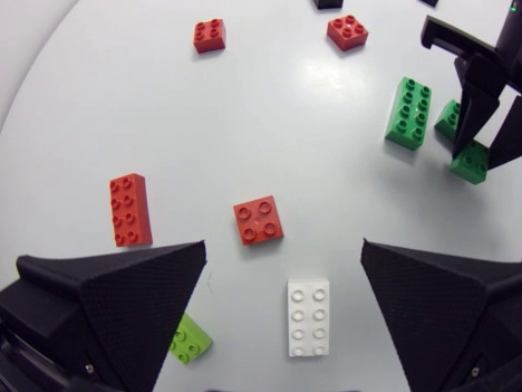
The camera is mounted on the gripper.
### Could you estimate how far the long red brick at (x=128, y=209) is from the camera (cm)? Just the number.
19.3

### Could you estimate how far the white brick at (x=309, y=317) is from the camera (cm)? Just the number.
17.0

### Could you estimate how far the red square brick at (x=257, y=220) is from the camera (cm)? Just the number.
18.6

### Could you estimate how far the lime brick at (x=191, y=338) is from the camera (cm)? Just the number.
16.9

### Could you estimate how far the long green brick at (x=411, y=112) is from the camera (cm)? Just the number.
19.8

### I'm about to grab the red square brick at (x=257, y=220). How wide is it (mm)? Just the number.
31

